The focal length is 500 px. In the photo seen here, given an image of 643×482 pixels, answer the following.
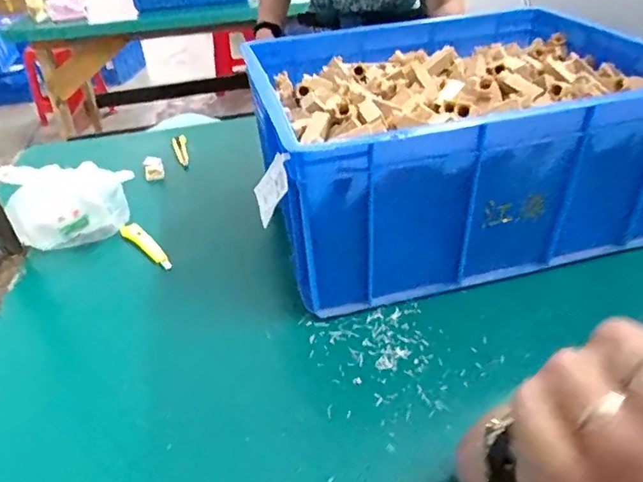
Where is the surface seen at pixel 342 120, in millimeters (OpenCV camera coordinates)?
(26, -145, 598)

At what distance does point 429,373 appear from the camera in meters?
0.530

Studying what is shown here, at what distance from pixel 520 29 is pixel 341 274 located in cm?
51.4

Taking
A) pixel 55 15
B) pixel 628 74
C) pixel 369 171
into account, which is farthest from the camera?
pixel 55 15

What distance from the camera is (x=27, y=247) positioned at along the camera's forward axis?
0.737 meters

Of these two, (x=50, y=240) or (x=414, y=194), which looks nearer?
(x=414, y=194)

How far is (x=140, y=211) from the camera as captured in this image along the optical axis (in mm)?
872

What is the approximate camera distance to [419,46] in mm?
813

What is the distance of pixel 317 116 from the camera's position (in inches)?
23.91

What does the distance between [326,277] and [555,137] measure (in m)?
0.289

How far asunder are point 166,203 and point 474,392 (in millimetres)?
605

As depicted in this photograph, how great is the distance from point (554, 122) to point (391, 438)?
0.353 m

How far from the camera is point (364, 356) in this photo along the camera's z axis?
0.554 meters

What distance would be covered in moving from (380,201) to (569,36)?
43.1cm

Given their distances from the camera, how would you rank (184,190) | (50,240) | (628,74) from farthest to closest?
(184,190)
(50,240)
(628,74)

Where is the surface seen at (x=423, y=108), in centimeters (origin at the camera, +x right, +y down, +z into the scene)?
(12.2, -15.9, 59.8)

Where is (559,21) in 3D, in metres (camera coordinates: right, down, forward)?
(0.345, -0.318, 0.722)

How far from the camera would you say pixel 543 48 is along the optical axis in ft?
2.380

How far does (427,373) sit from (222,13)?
1877mm

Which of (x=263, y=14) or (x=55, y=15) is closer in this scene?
(x=263, y=14)

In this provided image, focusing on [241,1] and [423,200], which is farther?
[241,1]

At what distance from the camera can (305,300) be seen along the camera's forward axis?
0.610 meters

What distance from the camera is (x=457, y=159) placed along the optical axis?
51.8cm
